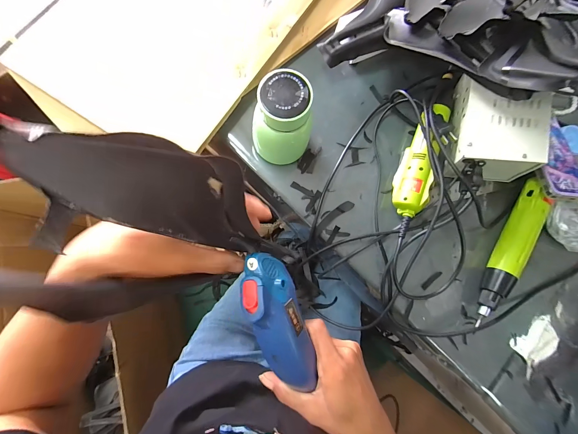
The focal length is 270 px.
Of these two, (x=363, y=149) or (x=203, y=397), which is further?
(x=363, y=149)

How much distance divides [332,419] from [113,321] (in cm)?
57.7

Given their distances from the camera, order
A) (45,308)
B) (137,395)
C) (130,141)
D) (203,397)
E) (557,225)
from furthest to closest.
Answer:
(137,395), (557,225), (203,397), (45,308), (130,141)

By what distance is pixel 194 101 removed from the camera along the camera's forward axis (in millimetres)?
409

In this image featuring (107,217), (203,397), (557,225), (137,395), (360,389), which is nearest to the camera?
(107,217)

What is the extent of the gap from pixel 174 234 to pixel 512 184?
1.684 ft

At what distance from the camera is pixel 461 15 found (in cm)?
36.4

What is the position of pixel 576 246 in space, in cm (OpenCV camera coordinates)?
(43.0, 4.4, 40.8)

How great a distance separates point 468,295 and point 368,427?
0.933 ft

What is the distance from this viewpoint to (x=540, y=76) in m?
0.298

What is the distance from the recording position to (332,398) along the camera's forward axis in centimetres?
23.1

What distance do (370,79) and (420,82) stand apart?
7.9cm

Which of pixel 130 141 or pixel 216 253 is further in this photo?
pixel 216 253

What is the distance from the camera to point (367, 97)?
1.482ft

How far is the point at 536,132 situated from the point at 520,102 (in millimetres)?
43

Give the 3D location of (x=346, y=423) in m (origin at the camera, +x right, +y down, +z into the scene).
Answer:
(0.048, 0.174, 0.229)

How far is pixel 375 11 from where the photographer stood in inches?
16.94

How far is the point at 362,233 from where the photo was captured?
412 mm

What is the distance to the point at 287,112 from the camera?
1.008 ft

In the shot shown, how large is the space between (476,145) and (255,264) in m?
0.327

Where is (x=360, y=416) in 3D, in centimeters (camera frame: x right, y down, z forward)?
(6.1, 16.9, 23.0)

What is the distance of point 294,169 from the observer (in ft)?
1.374
